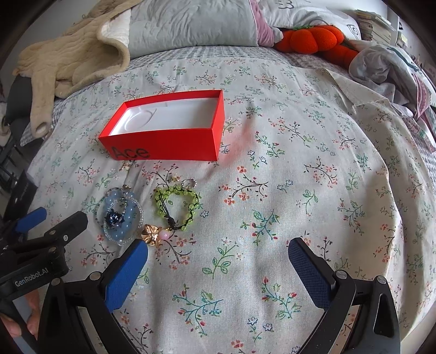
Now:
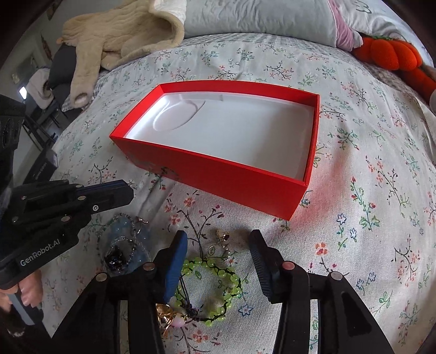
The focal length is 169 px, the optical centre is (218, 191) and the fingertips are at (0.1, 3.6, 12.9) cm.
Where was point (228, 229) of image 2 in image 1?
[182, 173]
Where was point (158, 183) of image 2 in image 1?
[133, 164]
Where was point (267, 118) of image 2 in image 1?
[194, 110]
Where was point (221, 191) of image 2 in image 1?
[174, 153]
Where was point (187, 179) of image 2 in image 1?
[153, 153]
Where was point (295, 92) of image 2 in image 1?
[207, 92]
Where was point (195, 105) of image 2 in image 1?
[150, 112]
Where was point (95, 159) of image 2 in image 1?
[79, 164]
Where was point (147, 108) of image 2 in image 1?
[119, 118]
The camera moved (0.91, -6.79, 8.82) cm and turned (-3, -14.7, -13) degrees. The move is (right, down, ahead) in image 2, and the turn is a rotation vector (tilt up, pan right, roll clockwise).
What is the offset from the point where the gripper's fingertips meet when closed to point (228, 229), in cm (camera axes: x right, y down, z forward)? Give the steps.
Same point in image 1: (182, 173)
Lens distortion: small
Corrected for the turn = (182, 173) rotated by (3, 14.7, 13) degrees = (231, 162)
Parallax in y = 162 − 229 = -67 px
Pixels from centre = 162 − 191 = -29 px
Depth = (focal length × move down − pixels from centre × move ahead) ÷ parallax = (169 × (-6.79) − (-29) × 8.82) ÷ (-67) = (-1147.51 − (-255.78)) ÷ (-67) = -891.73 ÷ (-67) = 13.3 cm
Right of the camera = (x − centre x) × depth ÷ focal length = (228 − 218) × 13.3 ÷ 169 = 0.8 cm
Down from the camera = (y − centre y) × depth ÷ focal length = (229 − 191) × 13.3 ÷ 169 = 3.0 cm
From the fingertips = (right, down, depth) − fingertips = (0.8, 3.0, 13.3) − (0.1, 3.6, 12.9) = (0.7, -0.6, 0.4) cm
Between the fingers? maybe
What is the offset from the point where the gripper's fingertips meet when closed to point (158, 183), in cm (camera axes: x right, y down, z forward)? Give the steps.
Same point in image 1: (133, 164)
Lens distortion: too large to triangulate
Depth ≈ 16.9 cm
Right of the camera ≈ -6.3 cm
Down from the camera ≈ -0.9 cm
From the fingertips = (right, down, depth) − fingertips = (-6.3, -0.9, 16.9) − (0.1, 3.6, 12.9) = (-6.4, -4.5, 4.0) cm
Between the fingers? no
